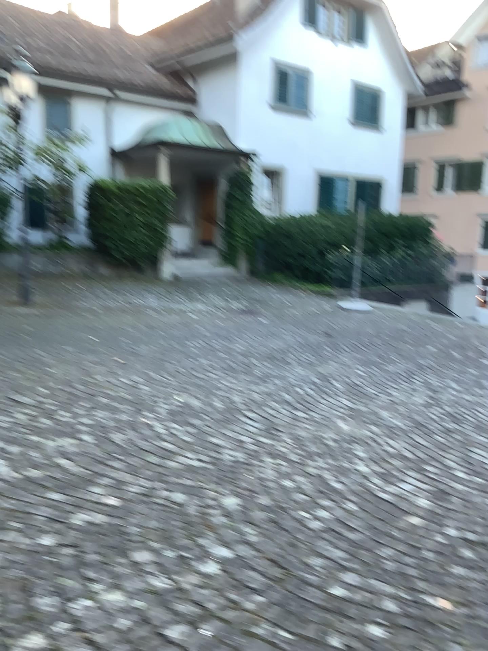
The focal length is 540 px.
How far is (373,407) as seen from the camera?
4734 millimetres

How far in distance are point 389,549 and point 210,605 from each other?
924mm

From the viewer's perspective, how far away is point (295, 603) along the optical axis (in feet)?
6.62

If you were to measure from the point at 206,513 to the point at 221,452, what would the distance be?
31.4 inches

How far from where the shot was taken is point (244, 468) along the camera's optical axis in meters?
3.21

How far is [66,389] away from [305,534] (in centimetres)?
258

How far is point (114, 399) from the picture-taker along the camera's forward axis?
167 inches

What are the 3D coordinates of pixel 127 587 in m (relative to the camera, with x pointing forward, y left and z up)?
(2.01, 0.43, -1.00)

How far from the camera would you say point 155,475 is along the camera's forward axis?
9.80 feet

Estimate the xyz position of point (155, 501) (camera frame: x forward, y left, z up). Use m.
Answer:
(2.69, 0.44, -0.91)

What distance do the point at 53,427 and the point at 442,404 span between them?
3334 millimetres

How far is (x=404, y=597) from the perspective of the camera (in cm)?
211

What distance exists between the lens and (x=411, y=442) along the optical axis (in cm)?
391

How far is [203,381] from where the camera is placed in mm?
4996

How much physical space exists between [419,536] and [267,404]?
2.08 m

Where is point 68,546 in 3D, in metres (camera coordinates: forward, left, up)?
(2.24, 0.72, -0.95)

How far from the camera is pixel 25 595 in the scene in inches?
75.9

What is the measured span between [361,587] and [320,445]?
1591 mm
